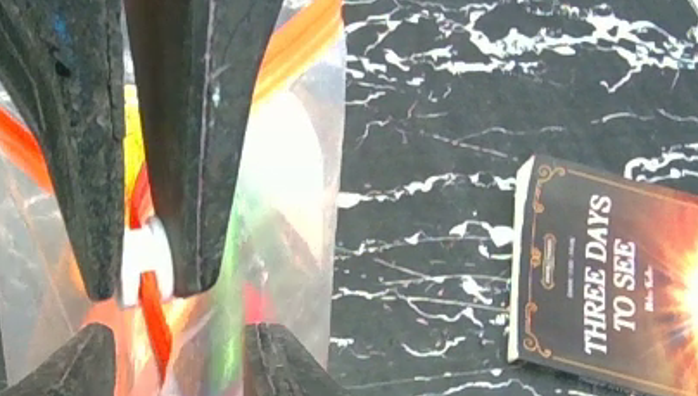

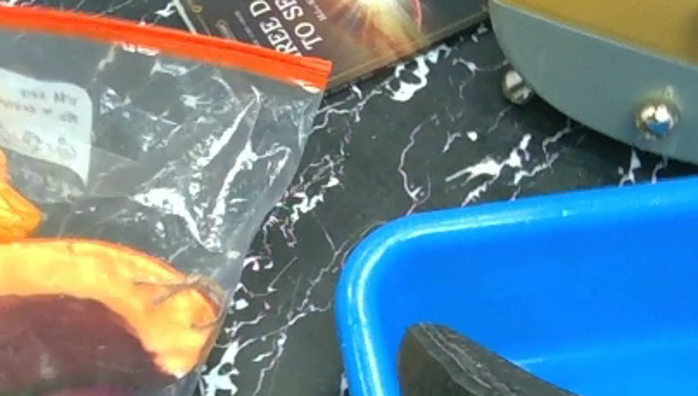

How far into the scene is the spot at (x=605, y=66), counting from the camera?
around 44.8cm
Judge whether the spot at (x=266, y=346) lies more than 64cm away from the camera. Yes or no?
no
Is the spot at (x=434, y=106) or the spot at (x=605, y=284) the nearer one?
the spot at (x=605, y=284)
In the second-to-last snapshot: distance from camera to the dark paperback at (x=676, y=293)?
around 51.1cm
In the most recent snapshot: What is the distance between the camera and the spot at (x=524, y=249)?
around 35.2cm
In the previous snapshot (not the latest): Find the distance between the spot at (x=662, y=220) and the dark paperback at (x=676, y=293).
around 5.0cm
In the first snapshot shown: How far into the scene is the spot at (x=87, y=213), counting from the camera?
around 10.7cm
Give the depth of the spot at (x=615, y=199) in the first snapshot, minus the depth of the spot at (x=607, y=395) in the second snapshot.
10.5cm
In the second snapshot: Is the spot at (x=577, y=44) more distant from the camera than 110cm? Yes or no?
no
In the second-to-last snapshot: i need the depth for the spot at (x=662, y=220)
around 53.3cm
